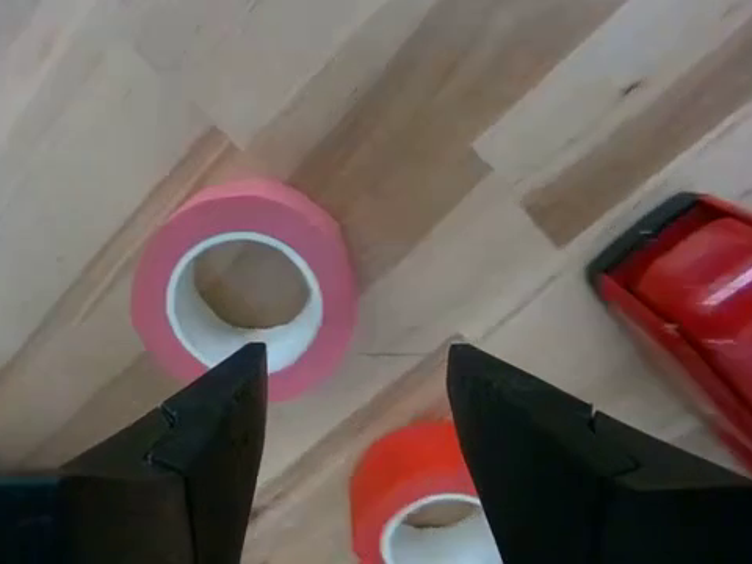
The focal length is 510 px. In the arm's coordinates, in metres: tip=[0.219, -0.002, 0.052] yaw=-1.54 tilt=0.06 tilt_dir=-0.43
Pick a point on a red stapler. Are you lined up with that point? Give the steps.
Red stapler: at (704, 332)
Spot straight below the gripper: (346, 325)
Gap right in the image ≈ 0.083 m
Gap up in the image ≈ 0.004 m
Image right, in the arm's axes = (cos(yaw), sin(yaw)) = (cos(-1.54), sin(-1.54)) = (0.031, -1.000)
Image up, in the arm's axes = (-sin(yaw), cos(yaw)) = (1.000, 0.031)
Move = gap right × image right + gap up × image up = 0.083 × (0.031, -1.000) + 0.004 × (1.000, 0.031) = (0.007, -0.083) m
Target = tip + move = (0.219, -0.002) + (0.007, -0.083) = (0.226, -0.085) m
Length of the move = √(0.007² + (-0.083)²) = 0.083 m
Lined up (within 0.02 m)? 0.083 ≥ 0.02, so no
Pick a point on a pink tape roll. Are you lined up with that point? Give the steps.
Pink tape roll: at (248, 285)
Spot straight below the gripper: (346, 325)
Gap right in the image ≈ -0.029 m
Gap up in the image ≈ 0.003 m
Image right, in the arm's axes = (cos(yaw), sin(yaw)) = (cos(-1.54), sin(-1.54)) = (0.031, -1.000)
Image up, in the arm's axes = (-sin(yaw), cos(yaw)) = (1.000, 0.031)
Move = gap right × image right + gap up × image up = -0.029 × (0.031, -1.000) + 0.003 × (1.000, 0.031) = (0.002, 0.029) m
Target = tip + move = (0.219, -0.002) + (0.002, 0.029) = (0.221, 0.027) m
Length of the move = √(0.002² + 0.029²) = 0.029 m
Lined up (within 0.02 m)? 0.029 ≥ 0.02, so no
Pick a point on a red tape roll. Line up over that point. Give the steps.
Red tape roll: at (422, 489)
Spot straight below the gripper: (346, 325)
Gap right in the image ≈ 0.025 m
Gap up in the image ≈ -0.058 m
Image right, in the arm's axes = (cos(yaw), sin(yaw)) = (cos(-1.54), sin(-1.54)) = (0.031, -1.000)
Image up, in the arm's axes = (-sin(yaw), cos(yaw)) = (1.000, 0.031)
Move = gap right × image right + gap up × image up = 0.025 × (0.031, -1.000) + (-0.058) × (1.000, 0.031) = (-0.057, -0.027) m
Target = tip + move = (0.219, -0.002) + (-0.057, -0.027) = (0.162, -0.029) m
Length of the move = √((-0.057)² + (-0.027)²) = 0.063 m
Lined up before moving (within 0.02 m)? 0.063 ≥ 0.02, so no
